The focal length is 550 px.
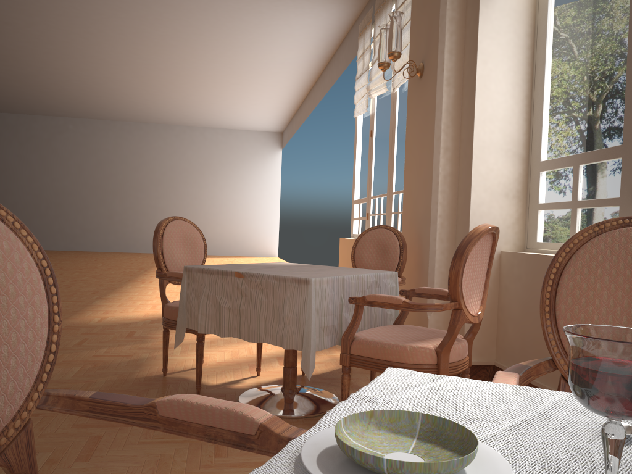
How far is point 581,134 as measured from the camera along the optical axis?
275 cm

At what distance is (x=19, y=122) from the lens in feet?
53.1

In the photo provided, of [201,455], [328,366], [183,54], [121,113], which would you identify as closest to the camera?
[201,455]

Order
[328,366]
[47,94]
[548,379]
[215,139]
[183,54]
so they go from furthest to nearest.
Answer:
[215,139] → [47,94] → [183,54] → [328,366] → [548,379]

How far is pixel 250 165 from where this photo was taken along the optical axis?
17373 mm

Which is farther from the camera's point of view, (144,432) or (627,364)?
(144,432)

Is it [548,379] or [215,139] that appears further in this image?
[215,139]

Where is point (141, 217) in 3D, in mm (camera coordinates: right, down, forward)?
(-5385, -803, 16845)

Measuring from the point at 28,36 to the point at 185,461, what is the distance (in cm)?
955

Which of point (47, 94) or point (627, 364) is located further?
point (47, 94)

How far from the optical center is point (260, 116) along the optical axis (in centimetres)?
1522

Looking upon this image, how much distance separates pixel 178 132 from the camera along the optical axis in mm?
16965

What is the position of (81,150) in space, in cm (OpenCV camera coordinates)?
(-706, -280, 1651)

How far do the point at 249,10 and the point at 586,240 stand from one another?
761 cm

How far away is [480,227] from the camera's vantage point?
216cm

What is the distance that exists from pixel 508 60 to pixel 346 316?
1835mm

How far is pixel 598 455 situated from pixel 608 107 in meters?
2.49

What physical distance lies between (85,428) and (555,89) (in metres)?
2.87

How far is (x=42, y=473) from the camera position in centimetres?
189

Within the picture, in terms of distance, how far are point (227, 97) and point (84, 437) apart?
11.8 metres

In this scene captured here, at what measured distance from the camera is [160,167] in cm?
1691

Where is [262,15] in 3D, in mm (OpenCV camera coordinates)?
(-782, -3339, 8016)

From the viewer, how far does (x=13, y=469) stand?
769 mm
